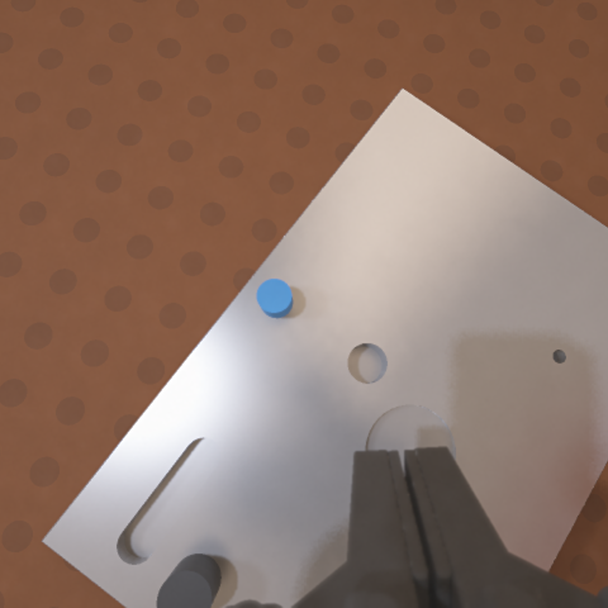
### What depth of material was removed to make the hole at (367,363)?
0.5 inches

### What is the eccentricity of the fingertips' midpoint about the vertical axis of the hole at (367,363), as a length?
1.1 inches

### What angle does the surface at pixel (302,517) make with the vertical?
90 degrees

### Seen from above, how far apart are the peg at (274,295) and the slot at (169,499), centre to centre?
2.9 inches

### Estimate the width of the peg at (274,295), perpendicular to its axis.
0.5 inches

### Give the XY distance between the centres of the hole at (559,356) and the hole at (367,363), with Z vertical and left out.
2.8 inches

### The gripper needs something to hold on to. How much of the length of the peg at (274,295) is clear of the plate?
0.5 inches

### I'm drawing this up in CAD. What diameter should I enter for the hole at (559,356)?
0.2 inches

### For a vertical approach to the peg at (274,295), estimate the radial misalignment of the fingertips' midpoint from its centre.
2.3 inches

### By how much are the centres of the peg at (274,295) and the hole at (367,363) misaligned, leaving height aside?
1.5 inches

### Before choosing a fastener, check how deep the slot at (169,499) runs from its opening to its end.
0.2 inches

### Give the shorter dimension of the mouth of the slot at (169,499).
0.5 inches

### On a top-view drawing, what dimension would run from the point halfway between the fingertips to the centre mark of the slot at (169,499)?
2.6 inches

